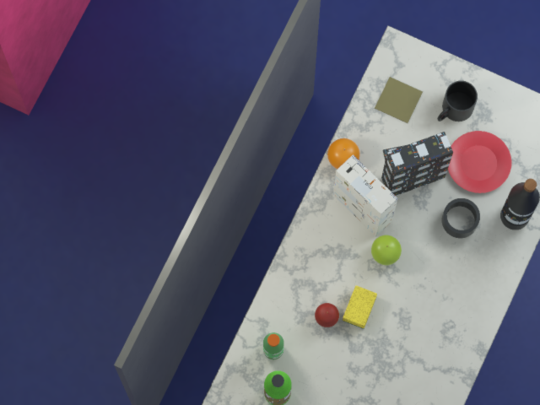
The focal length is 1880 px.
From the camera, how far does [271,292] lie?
4.796 meters

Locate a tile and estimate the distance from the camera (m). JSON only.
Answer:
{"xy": [398, 99], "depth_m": 4.927}

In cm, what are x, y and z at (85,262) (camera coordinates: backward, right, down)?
(-570.9, -56.0, 18.3)

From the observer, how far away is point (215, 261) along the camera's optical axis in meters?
5.388

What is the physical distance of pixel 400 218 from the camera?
484.7 centimetres

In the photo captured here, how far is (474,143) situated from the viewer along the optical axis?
4.892 metres

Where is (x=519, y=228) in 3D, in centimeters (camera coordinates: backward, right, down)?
(-482.4, 64.0, 6.6)

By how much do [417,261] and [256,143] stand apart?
600mm

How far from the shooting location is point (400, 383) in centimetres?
473.5

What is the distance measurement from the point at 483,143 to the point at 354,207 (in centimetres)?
39.6

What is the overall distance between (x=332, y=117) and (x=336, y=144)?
1.012m

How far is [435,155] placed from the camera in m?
4.645

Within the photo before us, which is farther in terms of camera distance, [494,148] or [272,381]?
[494,148]

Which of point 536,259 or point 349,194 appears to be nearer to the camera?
point 349,194

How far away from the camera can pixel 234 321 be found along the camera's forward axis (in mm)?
5663

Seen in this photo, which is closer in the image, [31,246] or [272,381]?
[272,381]

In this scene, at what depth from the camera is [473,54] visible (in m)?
5.885

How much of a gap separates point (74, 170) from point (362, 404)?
1482 millimetres

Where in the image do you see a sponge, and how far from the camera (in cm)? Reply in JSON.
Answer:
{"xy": [359, 307], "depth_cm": 474.9}
